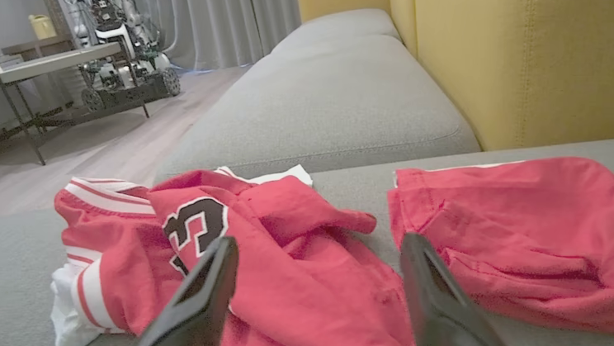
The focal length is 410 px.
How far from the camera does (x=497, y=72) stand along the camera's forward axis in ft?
1.773

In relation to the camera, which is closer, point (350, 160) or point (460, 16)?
point (350, 160)

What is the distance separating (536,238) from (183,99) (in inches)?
102.56

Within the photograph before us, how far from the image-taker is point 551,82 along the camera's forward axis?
48.9 cm

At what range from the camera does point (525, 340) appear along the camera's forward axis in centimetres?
21.8

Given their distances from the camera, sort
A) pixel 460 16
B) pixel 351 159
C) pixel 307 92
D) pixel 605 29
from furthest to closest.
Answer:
pixel 307 92, pixel 460 16, pixel 351 159, pixel 605 29

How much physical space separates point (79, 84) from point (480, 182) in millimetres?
3214

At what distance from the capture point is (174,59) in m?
3.479

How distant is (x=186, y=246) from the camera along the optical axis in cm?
28.4

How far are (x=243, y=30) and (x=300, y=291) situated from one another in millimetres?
3324

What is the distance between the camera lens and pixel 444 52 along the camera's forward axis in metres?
0.855

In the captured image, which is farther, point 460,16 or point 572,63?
point 460,16

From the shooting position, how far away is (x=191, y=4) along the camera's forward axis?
129.12 inches

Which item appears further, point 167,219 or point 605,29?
point 605,29

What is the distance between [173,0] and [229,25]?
0.485m

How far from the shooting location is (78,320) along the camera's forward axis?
276 mm

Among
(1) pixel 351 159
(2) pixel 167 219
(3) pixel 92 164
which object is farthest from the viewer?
(3) pixel 92 164

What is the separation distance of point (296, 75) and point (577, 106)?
61.1cm

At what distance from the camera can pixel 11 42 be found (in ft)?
8.682

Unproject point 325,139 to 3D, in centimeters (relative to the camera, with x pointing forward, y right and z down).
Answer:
(63.0, 2.9, -5.1)

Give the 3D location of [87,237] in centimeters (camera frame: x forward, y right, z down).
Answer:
(32.6, -17.3, 5.1)

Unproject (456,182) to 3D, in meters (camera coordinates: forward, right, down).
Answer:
(0.287, 0.105, 0.007)
